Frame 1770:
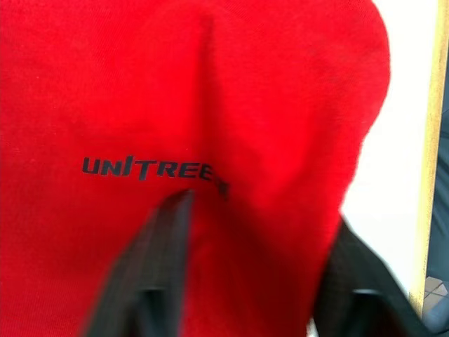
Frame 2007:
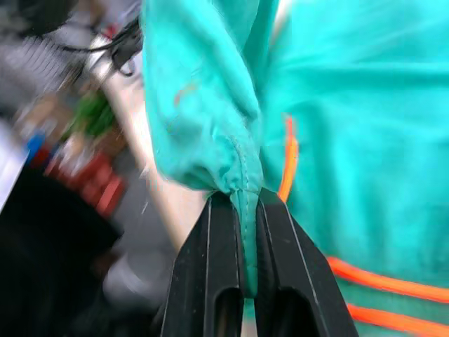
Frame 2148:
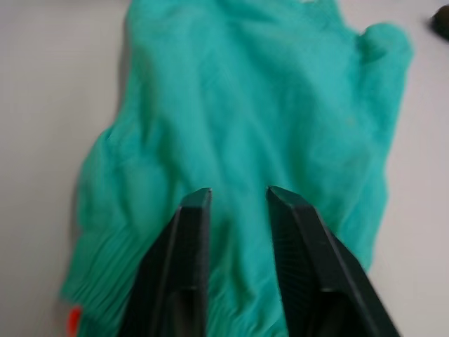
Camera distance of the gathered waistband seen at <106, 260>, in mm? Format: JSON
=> {"result_mm": 106}
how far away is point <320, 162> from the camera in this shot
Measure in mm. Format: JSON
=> {"result_mm": 142}
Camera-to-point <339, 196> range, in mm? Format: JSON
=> {"result_mm": 134}
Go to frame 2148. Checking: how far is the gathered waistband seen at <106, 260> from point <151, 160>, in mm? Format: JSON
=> {"result_mm": 48}
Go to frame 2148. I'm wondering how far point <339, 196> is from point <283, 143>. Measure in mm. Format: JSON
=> {"result_mm": 40}
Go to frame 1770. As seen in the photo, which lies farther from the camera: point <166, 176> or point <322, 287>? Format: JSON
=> {"result": "point <166, 176>"}
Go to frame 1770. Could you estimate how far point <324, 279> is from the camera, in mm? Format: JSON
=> {"result_mm": 62}
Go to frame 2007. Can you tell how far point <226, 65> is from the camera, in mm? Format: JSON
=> {"result_mm": 109}
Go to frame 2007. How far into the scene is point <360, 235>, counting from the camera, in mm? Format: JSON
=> {"result_mm": 130}
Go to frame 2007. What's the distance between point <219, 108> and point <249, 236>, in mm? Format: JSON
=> {"result_mm": 48}
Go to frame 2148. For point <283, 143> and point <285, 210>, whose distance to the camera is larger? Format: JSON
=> {"result": "point <283, 143>"}
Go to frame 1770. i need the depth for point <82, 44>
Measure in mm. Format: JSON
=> {"result_mm": 87}
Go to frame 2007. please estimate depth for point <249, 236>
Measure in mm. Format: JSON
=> {"result_mm": 73}
